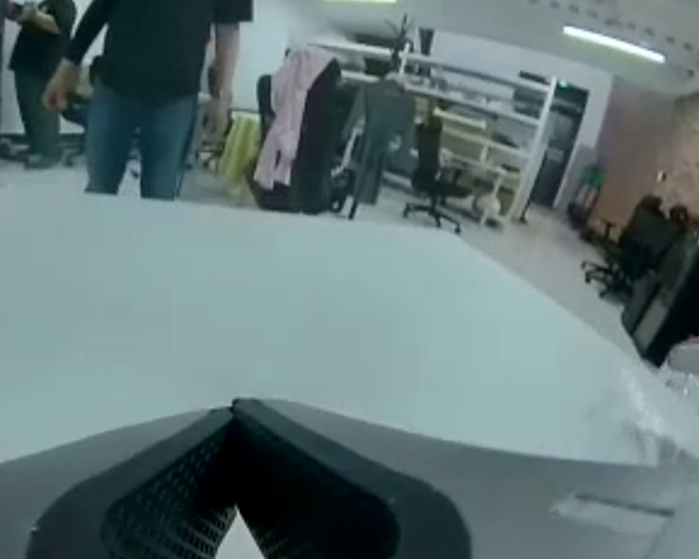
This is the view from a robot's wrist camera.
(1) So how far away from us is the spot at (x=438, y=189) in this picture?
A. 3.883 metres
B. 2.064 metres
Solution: A.
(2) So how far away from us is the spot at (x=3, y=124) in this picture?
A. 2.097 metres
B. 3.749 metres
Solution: A.
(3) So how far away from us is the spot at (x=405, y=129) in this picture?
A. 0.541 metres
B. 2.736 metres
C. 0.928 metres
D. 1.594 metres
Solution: B.
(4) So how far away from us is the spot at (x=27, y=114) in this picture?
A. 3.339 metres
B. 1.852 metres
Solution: B.
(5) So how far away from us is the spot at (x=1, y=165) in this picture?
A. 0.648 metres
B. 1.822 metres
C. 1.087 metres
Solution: B.
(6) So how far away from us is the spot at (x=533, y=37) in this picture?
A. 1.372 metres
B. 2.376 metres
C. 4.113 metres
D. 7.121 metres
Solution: C.
